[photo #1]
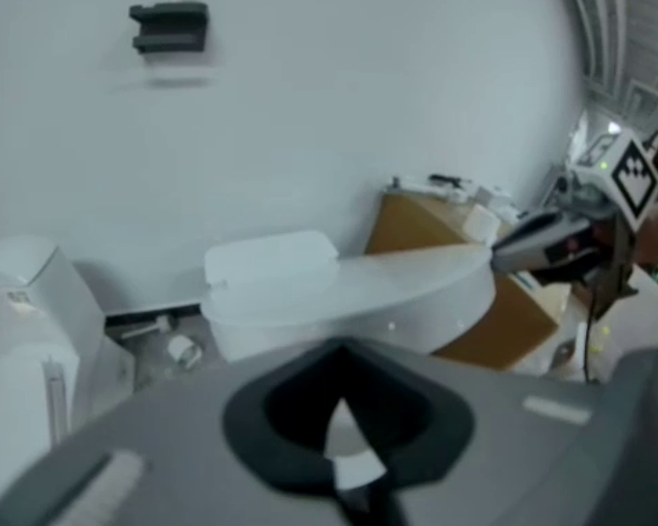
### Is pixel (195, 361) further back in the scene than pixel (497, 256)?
Yes.

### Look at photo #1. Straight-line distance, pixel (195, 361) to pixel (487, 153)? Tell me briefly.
Around 1966 millimeters.

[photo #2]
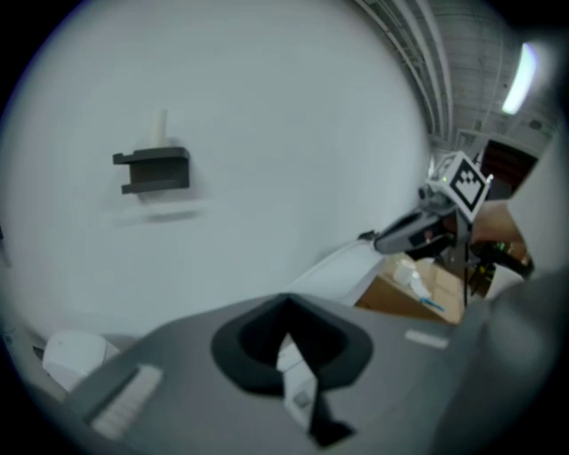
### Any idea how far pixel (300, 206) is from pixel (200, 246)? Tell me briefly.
approx 402 millimeters

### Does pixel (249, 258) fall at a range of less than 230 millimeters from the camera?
No.

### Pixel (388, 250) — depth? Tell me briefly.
Pixel (388, 250) sits about 174 millimeters away.

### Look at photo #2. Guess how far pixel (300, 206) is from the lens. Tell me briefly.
548 millimeters or so.

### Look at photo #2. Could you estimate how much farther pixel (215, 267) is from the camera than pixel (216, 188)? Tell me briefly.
82 millimeters.

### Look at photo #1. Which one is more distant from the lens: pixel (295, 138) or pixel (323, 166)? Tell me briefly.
Pixel (323, 166) is deeper.

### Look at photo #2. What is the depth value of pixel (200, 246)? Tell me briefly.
Maybe 393 millimeters.

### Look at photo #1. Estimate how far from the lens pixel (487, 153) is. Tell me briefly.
It's about 1023 millimeters away.

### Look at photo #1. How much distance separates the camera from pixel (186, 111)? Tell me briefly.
That's 397 millimeters.

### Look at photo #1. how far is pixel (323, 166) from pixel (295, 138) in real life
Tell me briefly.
Roughly 145 millimeters in a straight line.

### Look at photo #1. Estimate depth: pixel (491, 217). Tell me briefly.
That's 579 millimeters.

